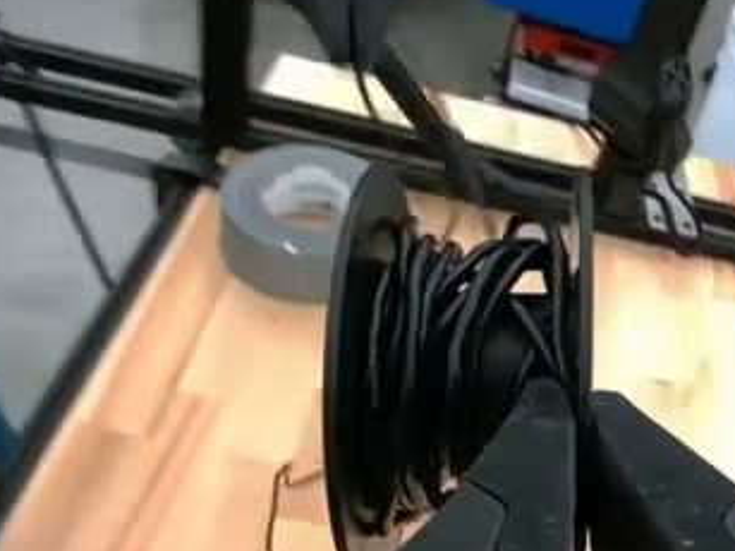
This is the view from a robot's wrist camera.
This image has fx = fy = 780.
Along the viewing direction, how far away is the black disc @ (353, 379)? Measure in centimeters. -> 11.8 cm.
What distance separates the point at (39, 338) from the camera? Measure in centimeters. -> 150.9 cm.
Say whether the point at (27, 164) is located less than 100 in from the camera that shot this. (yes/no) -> Yes.
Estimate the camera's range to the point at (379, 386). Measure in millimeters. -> 120 mm.
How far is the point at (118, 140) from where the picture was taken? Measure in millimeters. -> 1958 mm.
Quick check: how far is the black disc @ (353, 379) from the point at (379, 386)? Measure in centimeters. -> 0.4 cm.
